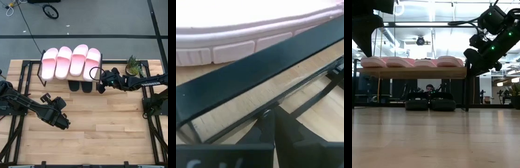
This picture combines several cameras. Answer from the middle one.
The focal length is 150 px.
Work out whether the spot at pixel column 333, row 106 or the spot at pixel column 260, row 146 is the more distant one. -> the spot at pixel column 333, row 106
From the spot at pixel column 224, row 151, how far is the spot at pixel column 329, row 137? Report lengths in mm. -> 227 millimeters
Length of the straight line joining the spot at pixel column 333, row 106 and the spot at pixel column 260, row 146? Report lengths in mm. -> 254 millimeters
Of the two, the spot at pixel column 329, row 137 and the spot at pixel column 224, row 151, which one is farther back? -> the spot at pixel column 329, row 137
